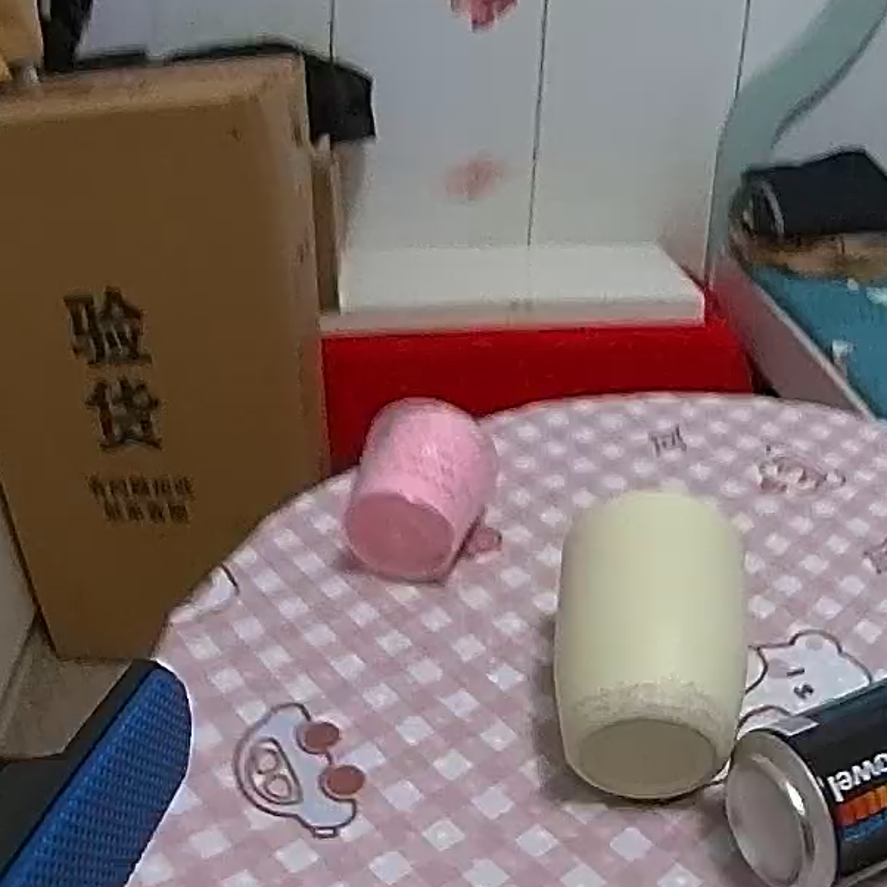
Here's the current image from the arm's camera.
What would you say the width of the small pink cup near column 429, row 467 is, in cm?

6.3 cm or so.

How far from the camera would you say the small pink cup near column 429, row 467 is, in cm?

Approximately 42.1 cm.

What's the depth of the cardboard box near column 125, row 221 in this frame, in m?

About 0.942 m from the camera.

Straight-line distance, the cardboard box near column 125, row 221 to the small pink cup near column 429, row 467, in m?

roughly 0.714 m

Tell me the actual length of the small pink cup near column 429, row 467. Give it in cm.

close to 8.9 cm

